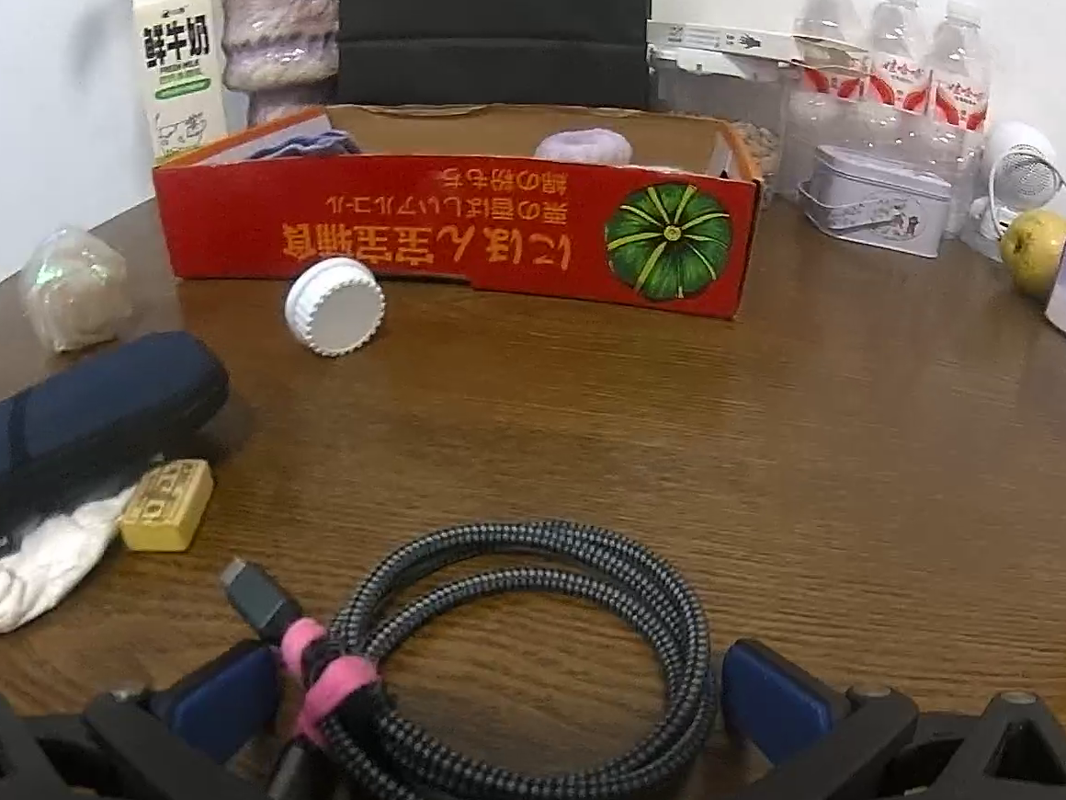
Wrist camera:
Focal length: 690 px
Input: If the yellow block seen at (167, 507) slid into the pear, which way would the pear get knocked from the camera's view, left or right?
Output: right
Input: If a vertical crop line were drawn between the pear and the yellow block seen at (167, 507), which side, right or left, should you keep to retain the yellow block seen at (167, 507)?
Output: left
Input: Suppose a camera move to centre the navy zip case seen at (40, 440) is too large. Which side of centre will the navy zip case seen at (40, 440) end up on, right or left?
Output: right
Input: Suppose a haze effect is added that grows stronger toward the top of the picture; which of the pear or the yellow block seen at (167, 507) looks hazier?
Output: the pear
